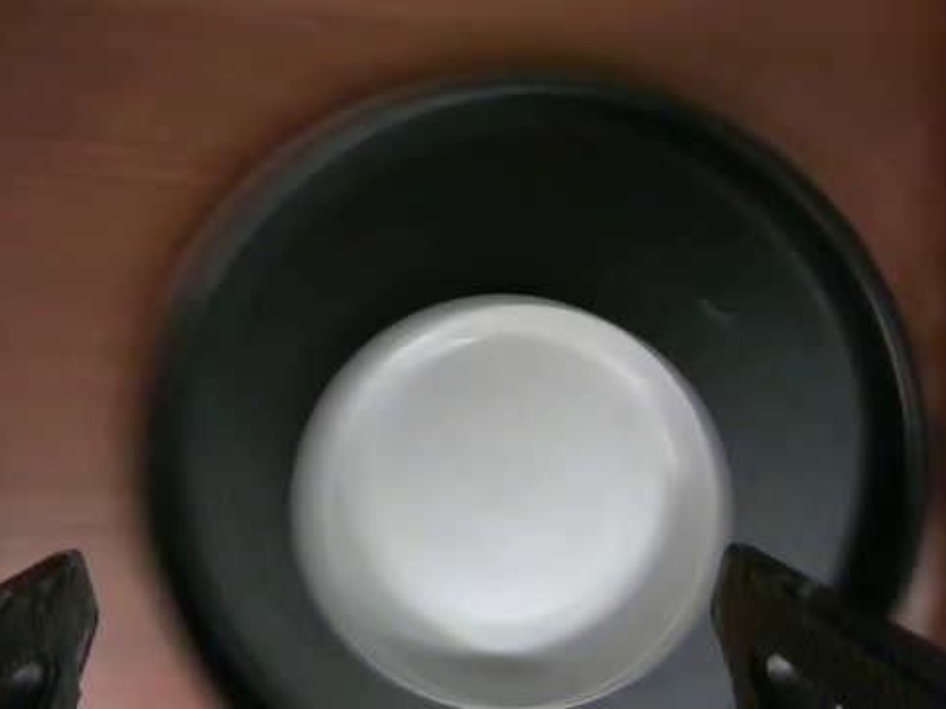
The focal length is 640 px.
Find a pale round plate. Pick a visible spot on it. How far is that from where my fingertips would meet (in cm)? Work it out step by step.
Where the fingertips would meet: at (404, 583), depth ≈ 9.5 cm
Pale round plate: at (515, 505), depth ≈ 29.5 cm
Forward = object depth - fingertip depth = 29.5 - 9.5 = 20.0 cm
Right of the fingertips ≈ 4.9 cm
Down from the fingertips ≈ 3.4 cm
Straight-line distance = √(forward² + right² + down²) = √(20.0² + 4.9² + 3.4²) = 20.9 cm
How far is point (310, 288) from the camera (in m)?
0.296
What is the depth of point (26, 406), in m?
0.300
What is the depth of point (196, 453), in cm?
29.7
